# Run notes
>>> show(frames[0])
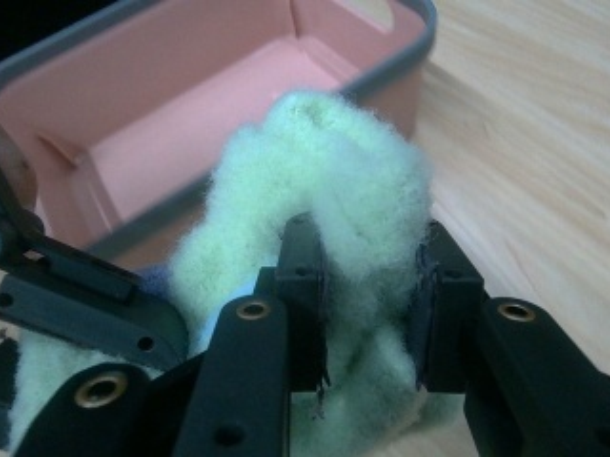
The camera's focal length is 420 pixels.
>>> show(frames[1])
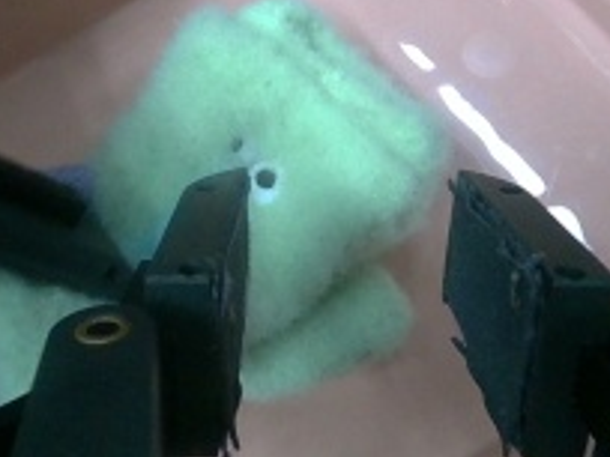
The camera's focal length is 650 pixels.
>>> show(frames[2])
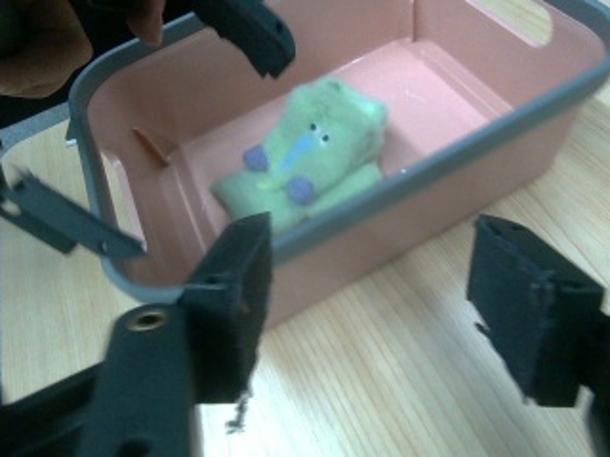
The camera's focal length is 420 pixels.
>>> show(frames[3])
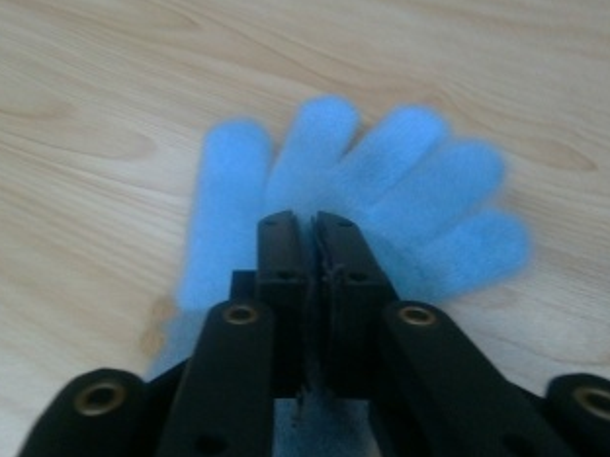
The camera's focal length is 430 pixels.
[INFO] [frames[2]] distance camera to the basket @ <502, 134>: 177mm
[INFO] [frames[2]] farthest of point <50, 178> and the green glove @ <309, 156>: Point <50, 178>
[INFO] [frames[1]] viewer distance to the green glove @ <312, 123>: 137mm
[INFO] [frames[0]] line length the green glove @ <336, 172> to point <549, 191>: 232mm
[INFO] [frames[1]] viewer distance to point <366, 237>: 134mm
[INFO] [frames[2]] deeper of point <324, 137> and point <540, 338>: Point <324, 137>
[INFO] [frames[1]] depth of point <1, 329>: 98mm
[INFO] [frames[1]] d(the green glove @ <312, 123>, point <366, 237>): 26mm
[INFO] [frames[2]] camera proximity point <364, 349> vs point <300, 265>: Point <300, 265>
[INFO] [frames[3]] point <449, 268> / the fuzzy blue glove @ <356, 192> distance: 39mm
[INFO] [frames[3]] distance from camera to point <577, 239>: 144mm
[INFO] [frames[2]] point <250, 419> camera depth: 221mm
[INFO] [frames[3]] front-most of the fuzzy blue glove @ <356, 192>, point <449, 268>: Point <449, 268>
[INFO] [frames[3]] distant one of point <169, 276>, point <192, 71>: Point <192, 71>
